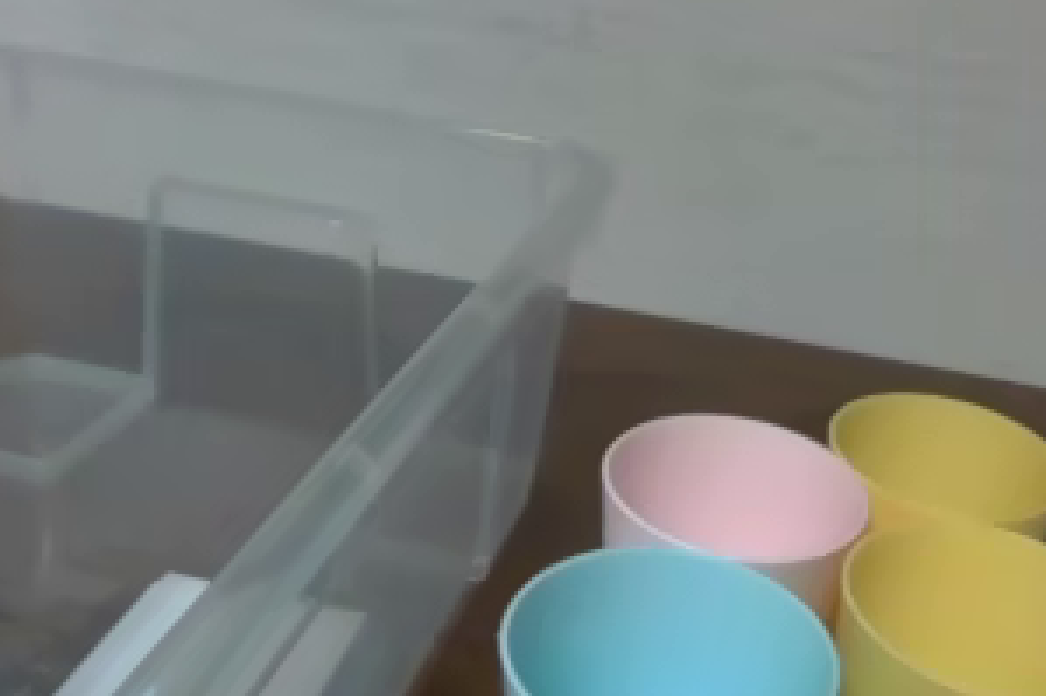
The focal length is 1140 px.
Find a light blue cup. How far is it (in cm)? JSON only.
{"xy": [669, 655], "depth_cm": 29.6}
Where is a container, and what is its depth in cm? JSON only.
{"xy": [47, 341], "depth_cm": 48.1}
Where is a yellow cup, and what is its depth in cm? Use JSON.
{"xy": [988, 634], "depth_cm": 32.2}
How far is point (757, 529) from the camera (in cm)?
35.3
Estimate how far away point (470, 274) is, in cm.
42.1
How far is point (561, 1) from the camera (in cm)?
55.1
